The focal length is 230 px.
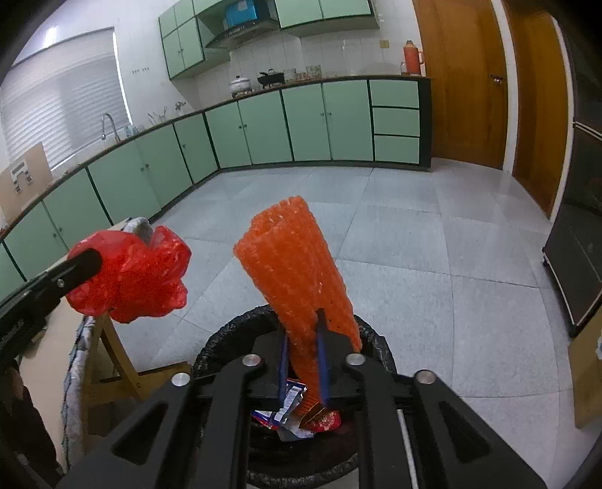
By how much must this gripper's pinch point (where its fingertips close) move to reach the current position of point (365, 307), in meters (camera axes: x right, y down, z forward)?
(0.209, 0.135, 0.608)

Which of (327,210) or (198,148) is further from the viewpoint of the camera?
(198,148)

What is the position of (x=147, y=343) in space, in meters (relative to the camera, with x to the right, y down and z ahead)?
(-0.621, 0.355, 0.725)

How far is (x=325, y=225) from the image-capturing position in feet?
3.776

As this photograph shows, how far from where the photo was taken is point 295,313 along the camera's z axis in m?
0.090

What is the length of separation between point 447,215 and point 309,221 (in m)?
1.262

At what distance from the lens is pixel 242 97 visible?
1.702m

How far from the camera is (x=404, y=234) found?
39.51 inches

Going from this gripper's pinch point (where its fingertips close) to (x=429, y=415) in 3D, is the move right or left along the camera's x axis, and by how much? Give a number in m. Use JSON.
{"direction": "right", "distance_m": 0.035}

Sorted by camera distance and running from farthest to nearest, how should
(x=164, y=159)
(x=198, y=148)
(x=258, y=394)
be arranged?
(x=198, y=148), (x=164, y=159), (x=258, y=394)

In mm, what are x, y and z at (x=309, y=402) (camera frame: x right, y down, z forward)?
(15, 300, 404)

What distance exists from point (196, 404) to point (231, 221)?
138.2cm

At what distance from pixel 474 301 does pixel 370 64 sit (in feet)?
7.054

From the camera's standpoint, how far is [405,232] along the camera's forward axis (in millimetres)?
1013

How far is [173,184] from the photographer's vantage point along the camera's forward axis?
5.942ft

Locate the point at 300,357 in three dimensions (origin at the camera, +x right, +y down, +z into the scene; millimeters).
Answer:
(-1, 49, 105)

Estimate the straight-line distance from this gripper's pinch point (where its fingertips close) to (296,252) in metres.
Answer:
0.056

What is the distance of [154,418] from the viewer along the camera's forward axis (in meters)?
0.047

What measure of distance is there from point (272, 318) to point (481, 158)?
8.248 feet

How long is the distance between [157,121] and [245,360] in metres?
2.838

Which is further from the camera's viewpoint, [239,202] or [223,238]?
[239,202]

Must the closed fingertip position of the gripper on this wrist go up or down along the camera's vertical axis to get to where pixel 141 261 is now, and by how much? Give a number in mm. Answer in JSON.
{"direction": "up", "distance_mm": 33}

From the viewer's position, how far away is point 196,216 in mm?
1544

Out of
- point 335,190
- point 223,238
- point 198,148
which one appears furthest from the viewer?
point 198,148

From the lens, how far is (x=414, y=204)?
3.923 feet

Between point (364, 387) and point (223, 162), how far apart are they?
2593mm

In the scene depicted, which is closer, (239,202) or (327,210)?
(327,210)
